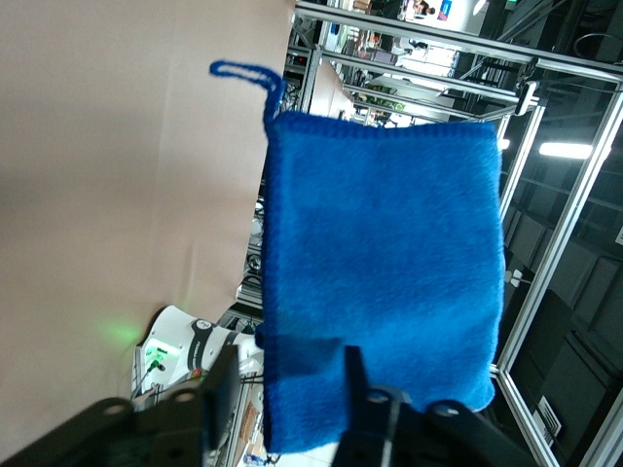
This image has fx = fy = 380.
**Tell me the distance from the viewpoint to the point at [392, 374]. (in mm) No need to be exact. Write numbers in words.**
one hundred sixty-one millimetres

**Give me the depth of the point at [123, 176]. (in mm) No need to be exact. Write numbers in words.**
six hundred sixty-five millimetres

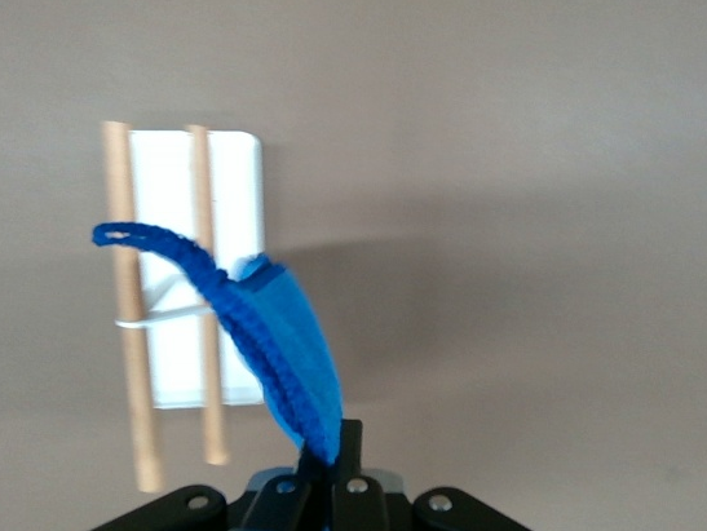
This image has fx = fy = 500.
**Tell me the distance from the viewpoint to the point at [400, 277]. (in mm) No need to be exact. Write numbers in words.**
four hundred sixty millimetres

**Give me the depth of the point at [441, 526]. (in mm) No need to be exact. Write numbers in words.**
one hundred one millimetres

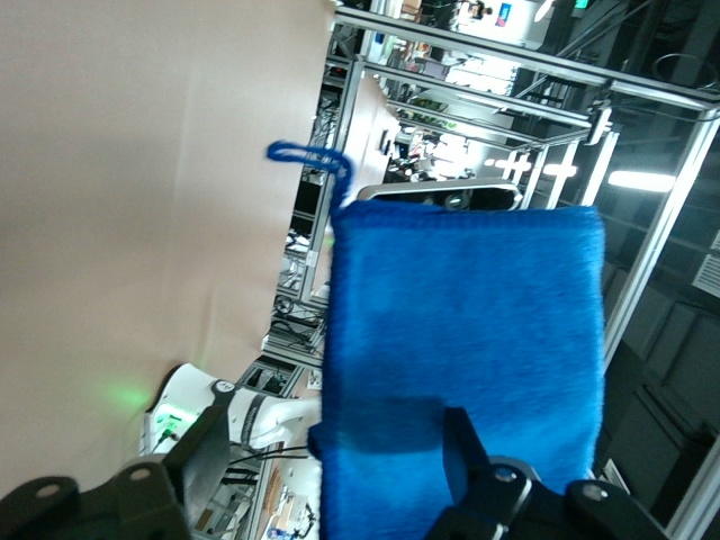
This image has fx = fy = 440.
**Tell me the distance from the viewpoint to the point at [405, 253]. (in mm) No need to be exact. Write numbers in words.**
one hundred forty-five millimetres

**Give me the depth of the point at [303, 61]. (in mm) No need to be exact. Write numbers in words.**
one thousand one hundred ninety-three millimetres

